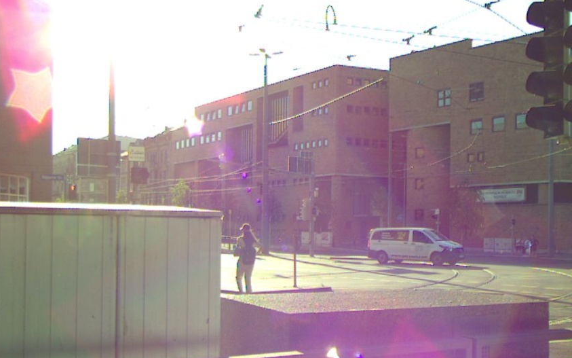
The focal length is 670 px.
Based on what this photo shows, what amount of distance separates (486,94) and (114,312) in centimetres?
6207

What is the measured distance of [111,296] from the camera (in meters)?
14.1

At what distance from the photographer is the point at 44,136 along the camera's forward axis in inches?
1083

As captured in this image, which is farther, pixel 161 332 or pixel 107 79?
pixel 107 79

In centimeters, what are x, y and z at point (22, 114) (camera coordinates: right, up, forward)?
(-1070, 250, 2712)

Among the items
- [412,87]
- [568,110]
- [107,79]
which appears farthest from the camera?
[412,87]

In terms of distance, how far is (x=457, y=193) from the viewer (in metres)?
63.6

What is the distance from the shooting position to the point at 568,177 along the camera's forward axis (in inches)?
2524

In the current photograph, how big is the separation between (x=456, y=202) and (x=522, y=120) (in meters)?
58.6

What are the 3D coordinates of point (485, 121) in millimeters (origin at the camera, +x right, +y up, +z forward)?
(20098, 5493, 68287)

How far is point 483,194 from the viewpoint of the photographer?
68211mm

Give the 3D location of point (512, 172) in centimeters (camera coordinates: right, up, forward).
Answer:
(2201, 51, 6569)

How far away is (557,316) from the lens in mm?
12156

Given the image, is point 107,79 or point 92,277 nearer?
point 92,277

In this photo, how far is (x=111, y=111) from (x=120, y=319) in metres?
22.8

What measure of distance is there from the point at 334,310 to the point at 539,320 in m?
3.61

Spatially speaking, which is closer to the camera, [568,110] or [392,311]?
[568,110]

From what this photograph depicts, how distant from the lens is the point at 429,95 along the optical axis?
242 ft

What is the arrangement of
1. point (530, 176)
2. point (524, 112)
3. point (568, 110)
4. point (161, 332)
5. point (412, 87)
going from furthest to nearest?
point (412, 87), point (530, 176), point (161, 332), point (524, 112), point (568, 110)

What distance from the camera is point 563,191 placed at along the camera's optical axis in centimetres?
6845

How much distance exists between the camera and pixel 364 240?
119 feet

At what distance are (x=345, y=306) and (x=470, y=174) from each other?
2310 inches

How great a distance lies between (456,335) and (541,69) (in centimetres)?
549
